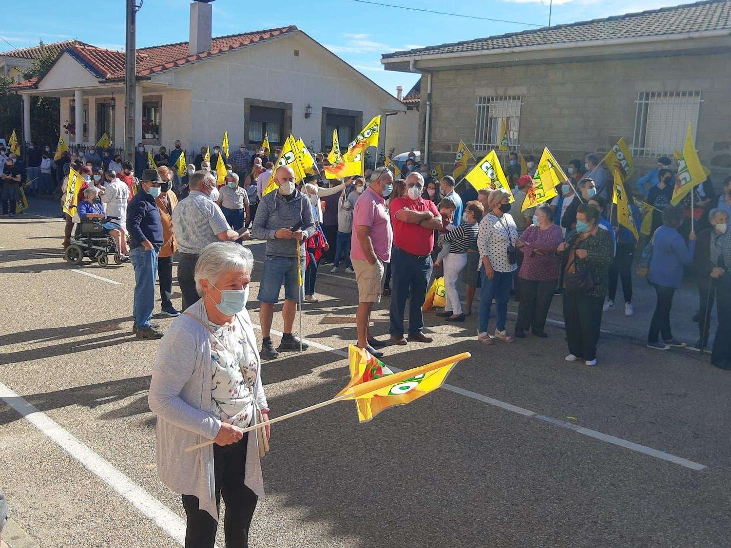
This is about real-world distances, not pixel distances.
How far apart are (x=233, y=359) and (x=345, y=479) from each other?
1860 mm

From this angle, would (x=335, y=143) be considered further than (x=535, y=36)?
No

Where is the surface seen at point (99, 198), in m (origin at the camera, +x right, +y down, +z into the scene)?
(-5.23, -1.48, 14.64)

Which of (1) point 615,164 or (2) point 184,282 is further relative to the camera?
(1) point 615,164

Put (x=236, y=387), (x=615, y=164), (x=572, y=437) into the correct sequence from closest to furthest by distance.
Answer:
(x=236, y=387) < (x=572, y=437) < (x=615, y=164)

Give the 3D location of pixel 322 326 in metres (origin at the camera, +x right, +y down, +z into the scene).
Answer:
(-0.52, 0.65, 9.09)

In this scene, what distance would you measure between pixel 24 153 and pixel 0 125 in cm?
1146

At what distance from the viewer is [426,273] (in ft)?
27.0

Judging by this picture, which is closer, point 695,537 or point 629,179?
point 695,537

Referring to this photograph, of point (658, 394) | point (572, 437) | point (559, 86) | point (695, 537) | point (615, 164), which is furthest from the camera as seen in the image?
point (559, 86)

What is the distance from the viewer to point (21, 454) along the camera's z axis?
16.7 ft

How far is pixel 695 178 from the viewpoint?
9.11 metres

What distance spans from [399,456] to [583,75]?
42.7 feet

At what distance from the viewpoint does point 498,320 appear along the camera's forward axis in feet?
28.4

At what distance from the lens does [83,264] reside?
1339cm

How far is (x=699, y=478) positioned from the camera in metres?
4.90

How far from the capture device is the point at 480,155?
1831 centimetres

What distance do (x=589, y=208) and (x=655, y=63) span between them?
27.8 ft

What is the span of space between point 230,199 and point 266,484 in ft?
32.4

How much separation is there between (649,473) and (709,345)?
4475 millimetres

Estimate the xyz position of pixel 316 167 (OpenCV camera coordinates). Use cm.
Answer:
(-89, -192, 1332)

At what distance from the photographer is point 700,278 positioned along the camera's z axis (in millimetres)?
8774

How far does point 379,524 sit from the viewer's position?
13.7ft
